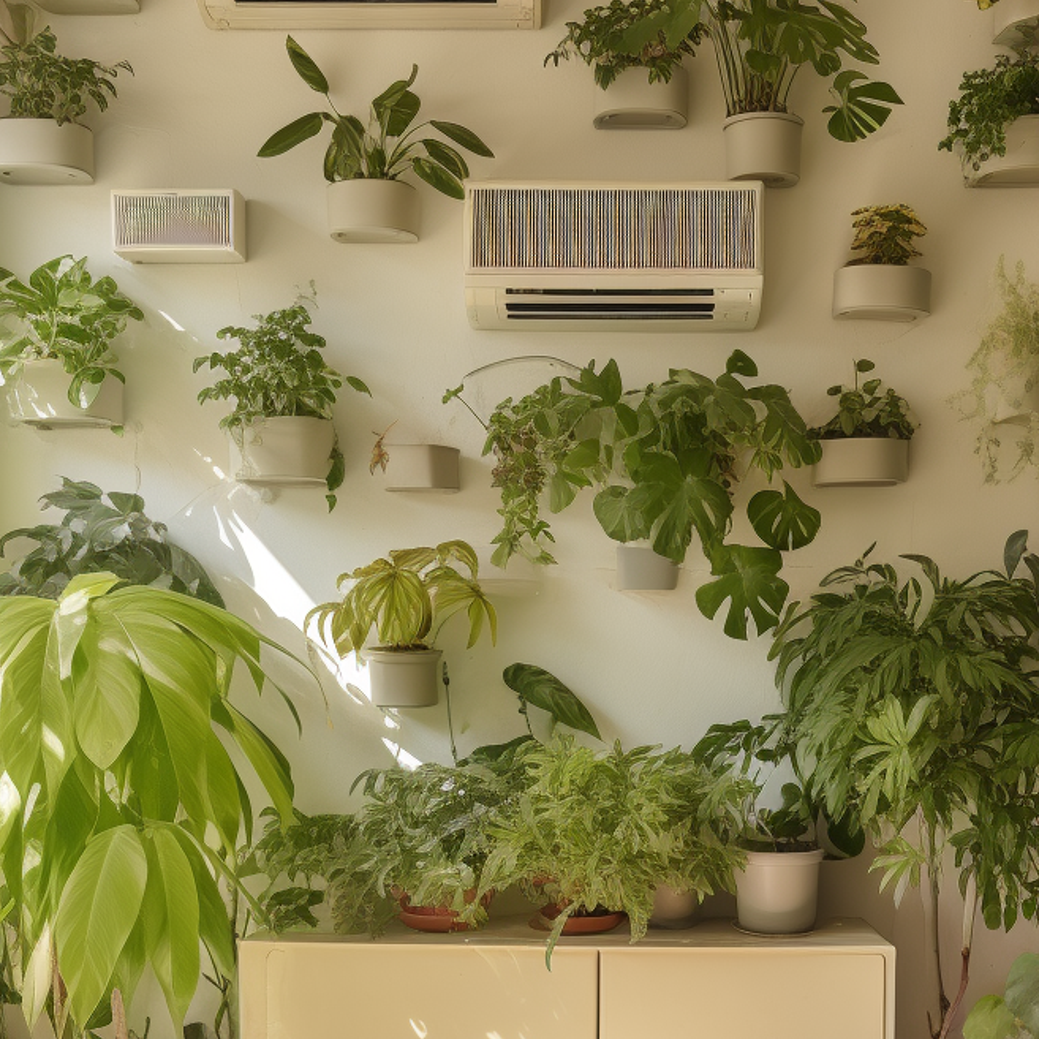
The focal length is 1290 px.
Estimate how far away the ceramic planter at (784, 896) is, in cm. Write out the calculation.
Endpoints: (736, 886), (818, 886)
Real span ~ 18.4 cm
Apparent span = 818 - 736 = 82 px
Depth = focal length * real span / apparent span = 1290 * 18.4 / 82 = 289.5 cm
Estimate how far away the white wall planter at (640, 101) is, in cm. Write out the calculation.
Endpoints: (594, 98), (687, 98)
Real span ~ 22.6 cm
Apparent span = 687 - 594 = 93 px
Depth = focal length * real span / apparent span = 1290 * 22.6 / 93 = 313.5 cm
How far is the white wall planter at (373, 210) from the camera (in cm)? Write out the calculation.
Endpoints: (327, 210), (420, 210)
Real span ~ 22.0 cm
Apparent span = 420 - 327 = 93 px
Depth = focal length * real span / apparent span = 1290 * 22.0 / 93 = 305.2 cm
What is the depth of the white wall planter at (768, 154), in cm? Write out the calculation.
Endpoints: (725, 148), (801, 148)
Real span ~ 18.2 cm
Apparent span = 801 - 725 = 76 px
Depth = focal length * real span / apparent span = 1290 * 18.2 / 76 = 308.9 cm
